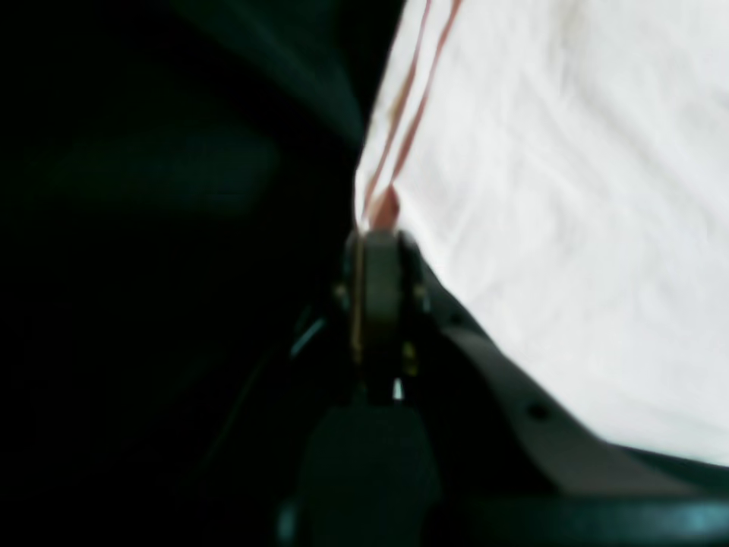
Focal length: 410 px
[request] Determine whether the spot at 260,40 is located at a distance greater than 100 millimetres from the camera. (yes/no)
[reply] yes
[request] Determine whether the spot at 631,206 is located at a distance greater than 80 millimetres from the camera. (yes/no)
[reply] yes
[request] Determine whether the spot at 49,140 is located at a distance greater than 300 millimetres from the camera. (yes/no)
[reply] no
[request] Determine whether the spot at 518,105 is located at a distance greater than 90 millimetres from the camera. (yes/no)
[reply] yes
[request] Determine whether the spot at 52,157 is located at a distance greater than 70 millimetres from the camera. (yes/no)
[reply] yes
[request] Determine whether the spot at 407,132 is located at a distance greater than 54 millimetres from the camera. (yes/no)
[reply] yes
